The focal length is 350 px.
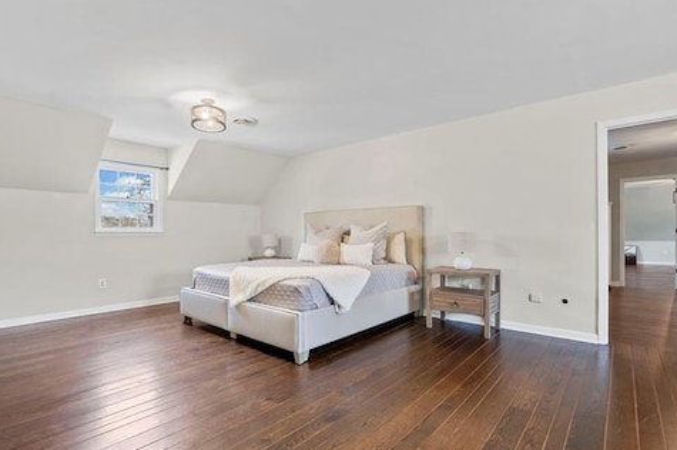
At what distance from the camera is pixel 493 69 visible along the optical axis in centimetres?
286

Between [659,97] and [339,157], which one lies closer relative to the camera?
[659,97]

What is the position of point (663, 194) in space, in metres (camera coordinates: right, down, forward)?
(9.05, -0.83, 10.38)

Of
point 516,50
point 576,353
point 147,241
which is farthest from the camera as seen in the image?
point 147,241

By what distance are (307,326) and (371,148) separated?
291 centimetres

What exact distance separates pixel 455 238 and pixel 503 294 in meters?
0.76

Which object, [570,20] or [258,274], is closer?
[570,20]

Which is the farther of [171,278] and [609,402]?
[171,278]

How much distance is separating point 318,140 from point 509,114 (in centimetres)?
233

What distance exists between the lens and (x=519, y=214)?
374 centimetres

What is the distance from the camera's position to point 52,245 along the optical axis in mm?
4007

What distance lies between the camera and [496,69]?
2.86m

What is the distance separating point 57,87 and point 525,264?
472 centimetres

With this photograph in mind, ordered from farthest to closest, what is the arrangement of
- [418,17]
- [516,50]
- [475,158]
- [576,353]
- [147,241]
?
[147,241], [475,158], [576,353], [516,50], [418,17]

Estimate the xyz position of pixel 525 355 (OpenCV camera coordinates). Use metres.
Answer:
(1.55, 1.10, 3.00)

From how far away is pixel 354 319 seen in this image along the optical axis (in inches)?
129

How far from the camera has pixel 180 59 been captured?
250 centimetres

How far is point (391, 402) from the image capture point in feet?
7.02

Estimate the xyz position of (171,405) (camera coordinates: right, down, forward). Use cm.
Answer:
(-103, 111, 204)

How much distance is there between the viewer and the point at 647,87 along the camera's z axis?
317 cm

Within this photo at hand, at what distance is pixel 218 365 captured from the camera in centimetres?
269

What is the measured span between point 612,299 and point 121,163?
7566 mm

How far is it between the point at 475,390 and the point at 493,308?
1.53 metres
